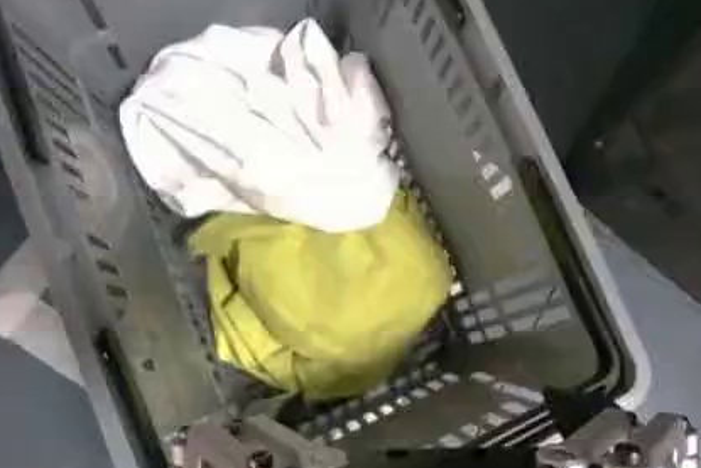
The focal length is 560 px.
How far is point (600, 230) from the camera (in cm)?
58.9
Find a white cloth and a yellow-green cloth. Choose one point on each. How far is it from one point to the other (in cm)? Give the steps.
White cloth: pixel (255, 115), depth ≈ 44.7 cm
Yellow-green cloth: pixel (326, 301), depth ≈ 44.1 cm
Gap in the image plane ≈ 16.0 cm
Depth gap = 44.7 − 44.1 = 0.6 cm
Straight-line distance = √(gap in the image plane² + depth gap²) = √(16.0² + 0.6²) = 16.0 cm
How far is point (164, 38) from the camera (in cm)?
43.5
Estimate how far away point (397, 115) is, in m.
0.49
